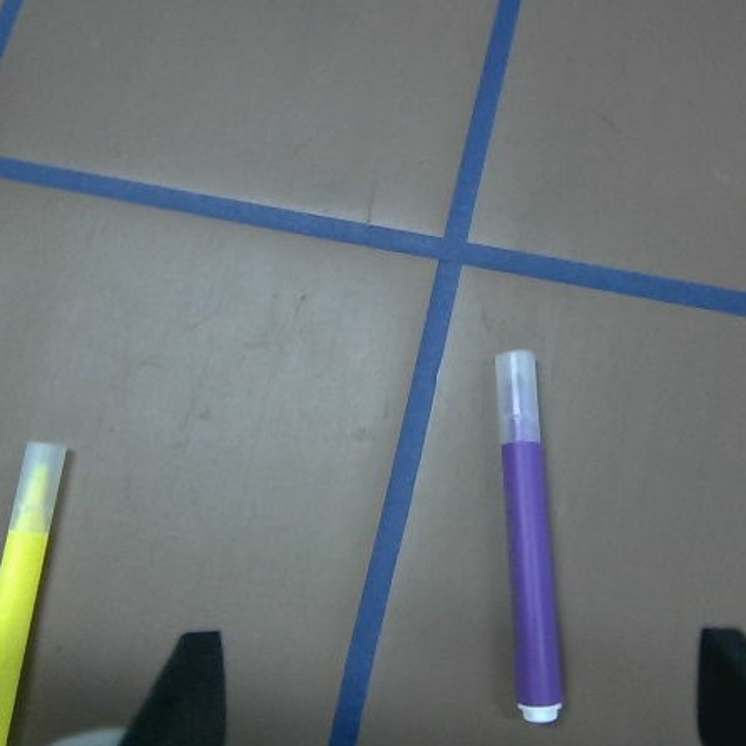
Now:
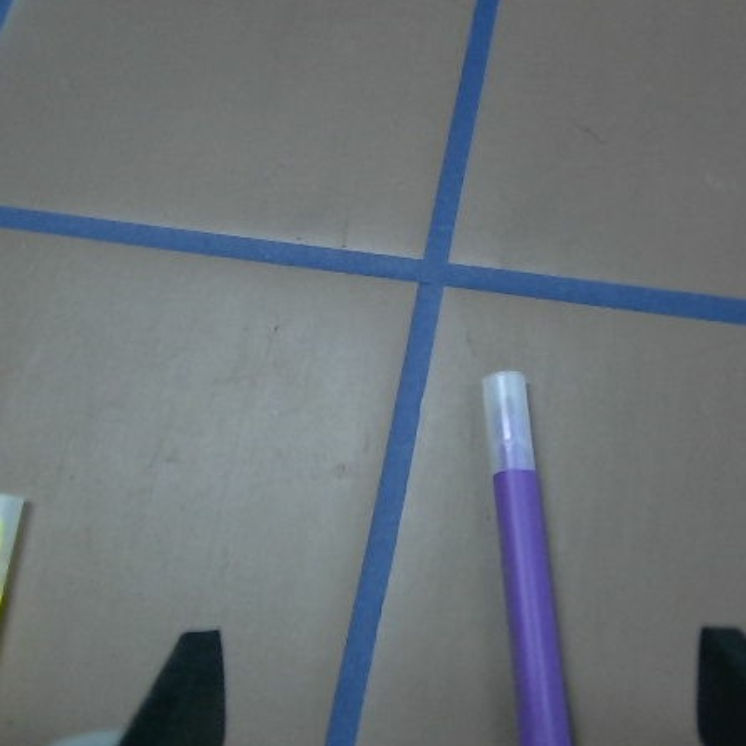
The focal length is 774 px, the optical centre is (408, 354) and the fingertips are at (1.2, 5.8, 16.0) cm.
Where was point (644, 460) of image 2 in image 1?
[640, 437]
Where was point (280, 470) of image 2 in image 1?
[305, 431]
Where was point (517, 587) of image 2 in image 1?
[520, 549]
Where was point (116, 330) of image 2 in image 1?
[151, 291]
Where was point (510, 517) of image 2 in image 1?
[517, 485]
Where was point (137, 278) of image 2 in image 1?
[171, 242]
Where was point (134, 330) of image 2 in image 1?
[168, 292]
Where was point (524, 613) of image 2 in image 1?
[525, 571]
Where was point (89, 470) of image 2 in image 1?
[127, 423]
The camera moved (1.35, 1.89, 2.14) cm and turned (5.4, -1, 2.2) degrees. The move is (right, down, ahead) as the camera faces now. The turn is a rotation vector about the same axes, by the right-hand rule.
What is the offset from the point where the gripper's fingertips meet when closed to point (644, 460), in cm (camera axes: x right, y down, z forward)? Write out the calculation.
Same point in image 1: (640, 437)
Lens distortion: small
Corrected for the turn = (640, 437) rotated by (-5.4, 1, -2.2) degrees = (663, 503)
Shift in y = 503 − 460 = 43 px
Pixels from centre = 503 − 354 = 149 px
Depth = (focal length × move down − pixels from centre × move ahead) ÷ shift = (774 × 1.89 − 149 × 2.14) ÷ 43 = (1462.86 − 318.86) ÷ 43 = 1144 ÷ 43 = 26.6 cm
Right of the camera = (x − centre x) × depth ÷ focal length = (644 − 408) × 26.6 ÷ 774 = 8.1 cm
Down from the camera = (y − centre y) × depth ÷ focal length = (460 − 354) × 26.6 ÷ 774 = 3.6 cm
From the fingertips = (right, down, depth) − fingertips = (8.1, 3.6, 26.6) − (1.2, 5.8, 16.0) = (6.9, -2.2, 10.6) cm
Would closing now pinch that exact spot? no
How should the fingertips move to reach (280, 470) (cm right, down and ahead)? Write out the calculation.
Same point in image 1: (305, 431)
Lens distortion: small
Corrected for the turn = (305, 431) rotated by (-5.4, 1, -2.2) degrees = (322, 509)
Shift in x = 322 − 280 = 42 px
Pixels from centre = 322 − 408 = -86 px
Depth = (focal length × move right − pixels from centre × move ahead) ÷ shift = (774 × 1.35 − (-86) × 2.14) ÷ 42 = (1044.9 − (-184.04)) ÷ 42 = 1228.94 ÷ 42 = 29.3 cm
Right of the camera = (x − centre x) × depth ÷ focal length = (280 − 408) × 29.3 ÷ 774 = -4.8 cm
Down from the camera = (y − centre y) × depth ÷ focal length = (470 − 354) × 29.3 ÷ 774 = 4.4 cm
From the fingertips = (right, down, depth) − fingertips = (-4.8, 4.4, 29.3) − (1.2, 5.8, 16.0) = (-6.0, -1.4, 13.3) cm
Would closing now pinch that exact spot? no
